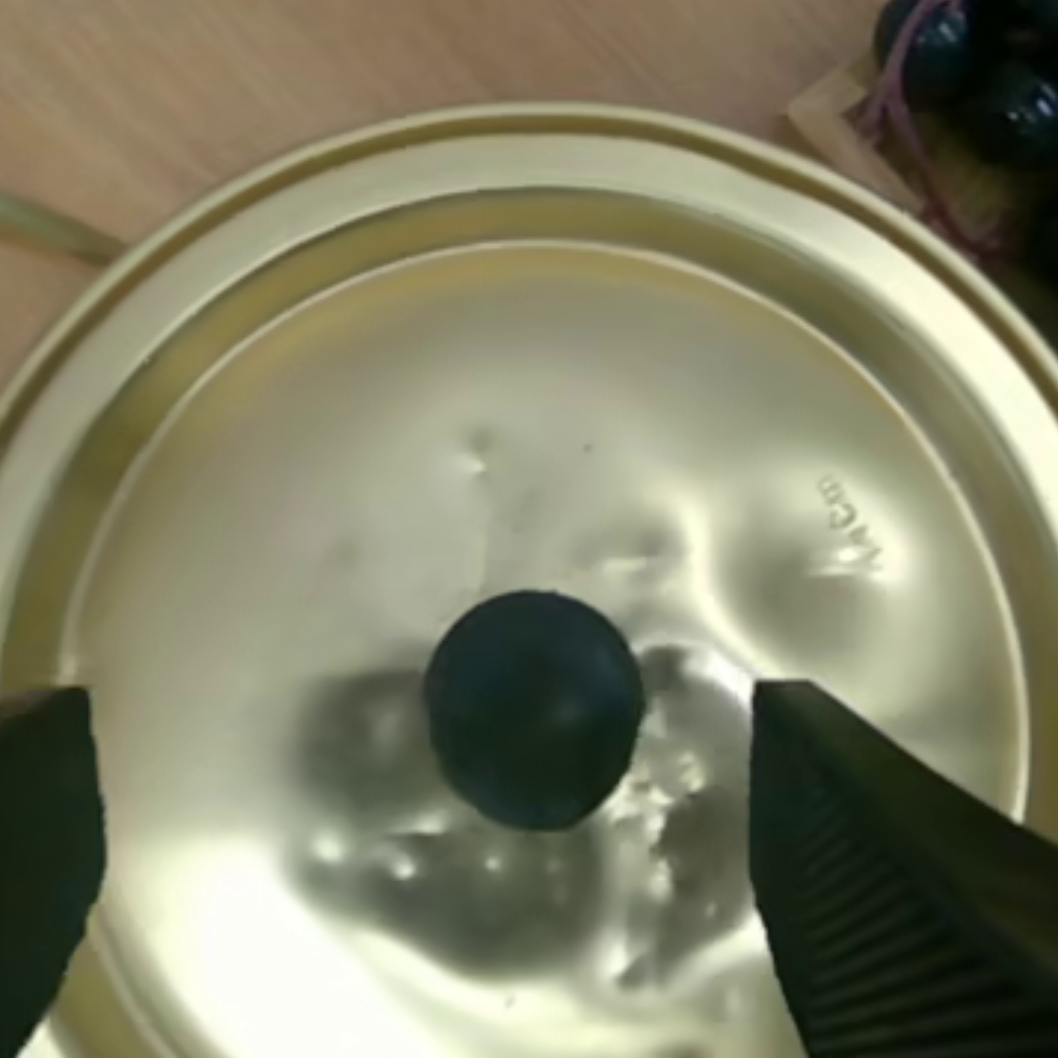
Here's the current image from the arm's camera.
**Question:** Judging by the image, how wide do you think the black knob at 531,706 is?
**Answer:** 1 inch

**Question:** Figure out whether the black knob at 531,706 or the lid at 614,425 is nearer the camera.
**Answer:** the black knob

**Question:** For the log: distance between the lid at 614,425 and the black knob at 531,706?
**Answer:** 2 inches

